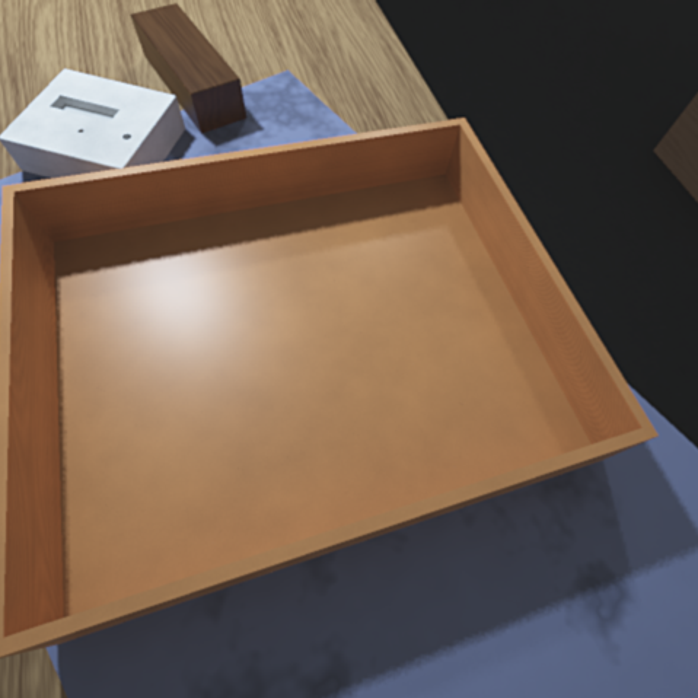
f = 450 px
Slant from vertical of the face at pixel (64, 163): 0°
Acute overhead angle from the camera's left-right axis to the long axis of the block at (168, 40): 57°
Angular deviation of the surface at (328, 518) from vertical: 90°
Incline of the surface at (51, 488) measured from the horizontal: 90°
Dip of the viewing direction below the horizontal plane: 63°
